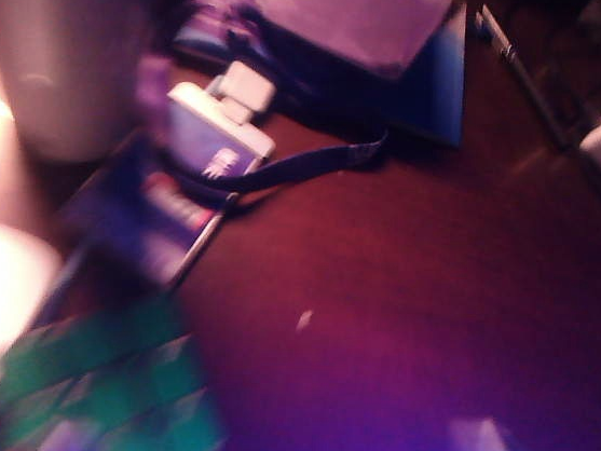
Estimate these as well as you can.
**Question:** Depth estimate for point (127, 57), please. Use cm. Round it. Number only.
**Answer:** 20

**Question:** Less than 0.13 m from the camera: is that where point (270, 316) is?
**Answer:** No.

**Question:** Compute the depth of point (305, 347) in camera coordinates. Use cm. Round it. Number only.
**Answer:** 24

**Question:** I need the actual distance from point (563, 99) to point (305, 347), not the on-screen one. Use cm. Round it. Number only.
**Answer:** 31

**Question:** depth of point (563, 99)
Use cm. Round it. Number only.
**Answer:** 39

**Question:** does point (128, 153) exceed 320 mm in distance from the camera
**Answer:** No.

